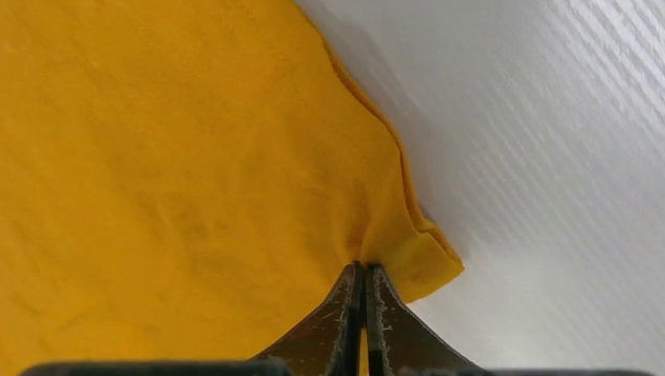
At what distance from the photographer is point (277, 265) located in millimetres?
173

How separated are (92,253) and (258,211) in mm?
86

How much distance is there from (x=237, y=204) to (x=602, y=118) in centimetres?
12.2

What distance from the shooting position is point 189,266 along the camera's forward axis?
188 mm

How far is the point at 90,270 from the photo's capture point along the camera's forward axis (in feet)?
0.678

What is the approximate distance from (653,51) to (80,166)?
7.77 inches

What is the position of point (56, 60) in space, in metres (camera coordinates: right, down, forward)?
(-0.097, -0.045, 0.172)

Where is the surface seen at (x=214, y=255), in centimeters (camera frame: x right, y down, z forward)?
(-4.5, 2.6, 18.2)

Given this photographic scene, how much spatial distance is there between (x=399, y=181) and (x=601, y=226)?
6.2cm

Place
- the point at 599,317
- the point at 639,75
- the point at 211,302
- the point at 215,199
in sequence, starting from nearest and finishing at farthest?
the point at 639,75 < the point at 599,317 < the point at 215,199 < the point at 211,302

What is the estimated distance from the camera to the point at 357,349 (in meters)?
0.079

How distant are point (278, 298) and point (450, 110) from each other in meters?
0.099

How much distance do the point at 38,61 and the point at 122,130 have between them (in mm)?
38

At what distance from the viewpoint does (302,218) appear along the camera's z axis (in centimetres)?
16.2

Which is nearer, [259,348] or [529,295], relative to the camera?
[529,295]

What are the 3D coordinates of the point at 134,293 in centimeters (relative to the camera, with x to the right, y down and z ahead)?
(-8.6, 4.6, 20.5)

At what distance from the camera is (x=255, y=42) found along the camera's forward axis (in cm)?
14.5

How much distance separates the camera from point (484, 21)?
0.121 m

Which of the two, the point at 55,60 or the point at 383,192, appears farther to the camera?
the point at 55,60

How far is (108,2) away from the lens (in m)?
0.157

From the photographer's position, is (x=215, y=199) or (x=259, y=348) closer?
(x=215, y=199)

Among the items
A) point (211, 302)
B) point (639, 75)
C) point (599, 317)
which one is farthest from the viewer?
point (211, 302)

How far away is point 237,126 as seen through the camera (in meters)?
0.158
